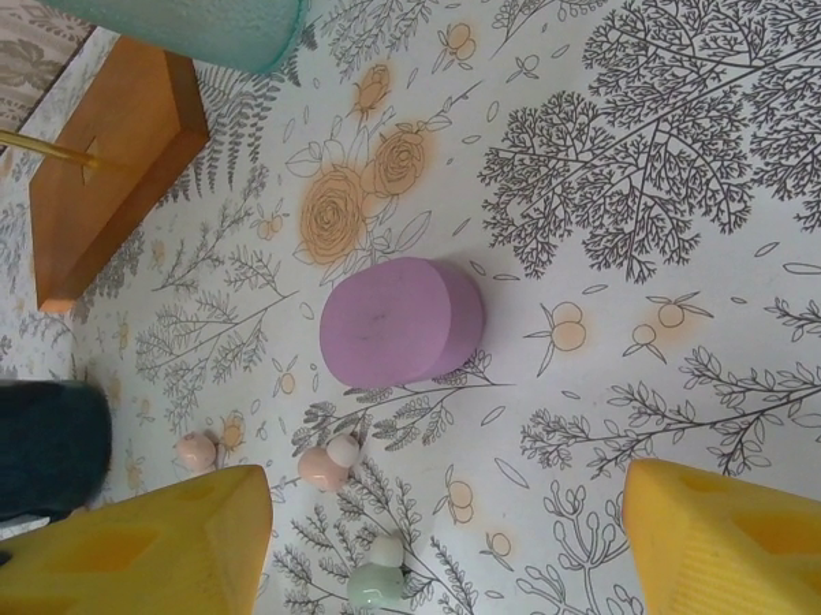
Which half of the picture would contain the dark cup @ (48,444), right or left, after a flip that keeps the top and bottom edges where they are? right
After a top-bottom mirror of this image, would the dark cup @ (48,444) sit in the right or left half? left
